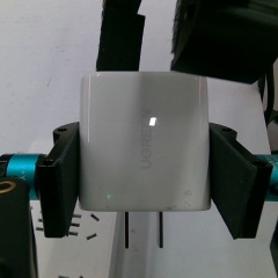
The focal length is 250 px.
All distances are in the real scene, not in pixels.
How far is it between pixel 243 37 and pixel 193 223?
177 millimetres

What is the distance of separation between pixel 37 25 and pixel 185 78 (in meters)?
0.336

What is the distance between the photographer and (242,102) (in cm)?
27.2

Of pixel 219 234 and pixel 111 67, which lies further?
pixel 219 234

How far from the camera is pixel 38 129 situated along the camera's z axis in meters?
0.259

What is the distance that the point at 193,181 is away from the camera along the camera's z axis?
0.079 m

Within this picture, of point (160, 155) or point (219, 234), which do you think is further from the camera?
point (219, 234)

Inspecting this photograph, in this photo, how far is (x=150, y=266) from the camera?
0.644 feet

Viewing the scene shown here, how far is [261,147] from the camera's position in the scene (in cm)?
24.6

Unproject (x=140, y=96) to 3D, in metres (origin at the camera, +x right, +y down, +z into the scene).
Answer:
(0.000, -0.013, 0.079)

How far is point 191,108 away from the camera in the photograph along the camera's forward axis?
8.0 cm

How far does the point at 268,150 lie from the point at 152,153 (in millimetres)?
203

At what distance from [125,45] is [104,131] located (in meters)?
0.073

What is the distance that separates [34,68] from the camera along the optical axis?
0.302 metres

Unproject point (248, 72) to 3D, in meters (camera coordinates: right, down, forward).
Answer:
(0.029, -0.018, 0.069)

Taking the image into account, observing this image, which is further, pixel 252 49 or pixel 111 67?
pixel 111 67

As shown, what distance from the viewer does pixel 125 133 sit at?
0.255ft
